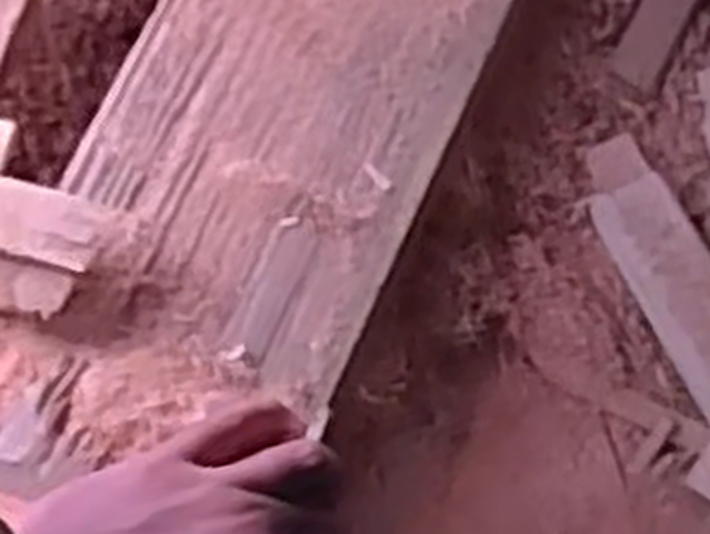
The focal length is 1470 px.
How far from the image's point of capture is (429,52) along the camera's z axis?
27.21 inches

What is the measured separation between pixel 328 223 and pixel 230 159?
0.055 m

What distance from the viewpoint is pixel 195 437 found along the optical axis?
23.13 inches

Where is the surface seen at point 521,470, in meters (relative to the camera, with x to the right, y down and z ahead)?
(0.145, 0.178, 1.268)

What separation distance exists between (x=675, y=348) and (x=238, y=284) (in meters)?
0.709

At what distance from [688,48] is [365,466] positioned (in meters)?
0.534

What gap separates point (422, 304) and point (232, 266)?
0.587 meters

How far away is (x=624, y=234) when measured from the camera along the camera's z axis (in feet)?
4.316

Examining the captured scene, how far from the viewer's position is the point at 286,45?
70.4 cm

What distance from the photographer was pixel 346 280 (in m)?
0.653

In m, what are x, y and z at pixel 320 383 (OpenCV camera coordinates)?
(-0.015, 0.051, 0.636)

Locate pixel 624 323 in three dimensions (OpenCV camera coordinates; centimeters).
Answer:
(24.3, 5.0, 130.7)

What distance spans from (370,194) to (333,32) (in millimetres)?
86

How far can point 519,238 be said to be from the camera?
1300 mm

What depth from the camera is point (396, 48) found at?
2.276 ft

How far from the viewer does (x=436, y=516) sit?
123.3 cm

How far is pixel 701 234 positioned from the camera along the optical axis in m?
1.357
